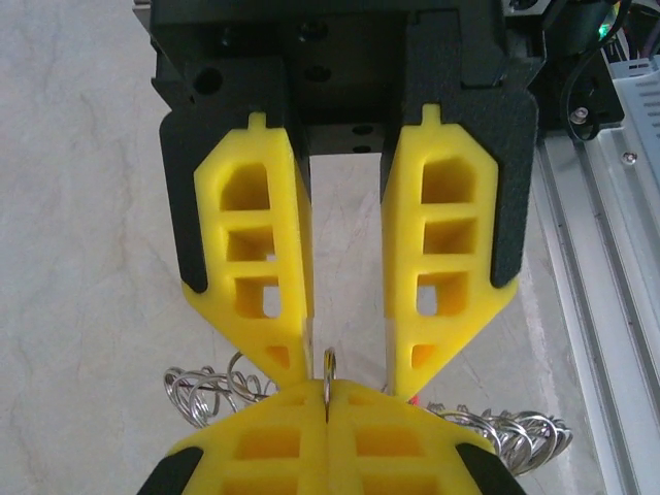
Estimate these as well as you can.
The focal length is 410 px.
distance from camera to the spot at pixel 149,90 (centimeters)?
44.9 cm.
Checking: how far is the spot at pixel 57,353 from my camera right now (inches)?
13.6 in.
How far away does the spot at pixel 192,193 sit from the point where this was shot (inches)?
3.4 in.
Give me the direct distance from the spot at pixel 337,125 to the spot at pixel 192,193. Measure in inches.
2.0 in.
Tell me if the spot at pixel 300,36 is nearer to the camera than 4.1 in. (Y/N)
Y.
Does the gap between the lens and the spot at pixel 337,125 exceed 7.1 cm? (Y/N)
Y.
